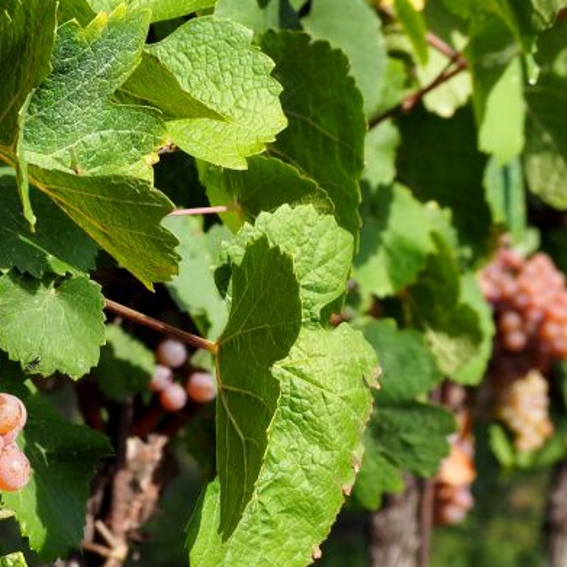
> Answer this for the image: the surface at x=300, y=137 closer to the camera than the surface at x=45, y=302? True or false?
False
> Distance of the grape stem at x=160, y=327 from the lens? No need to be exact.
Looks like 753 mm.
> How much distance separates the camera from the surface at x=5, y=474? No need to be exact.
That's 667 mm.
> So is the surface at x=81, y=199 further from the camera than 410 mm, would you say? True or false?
True
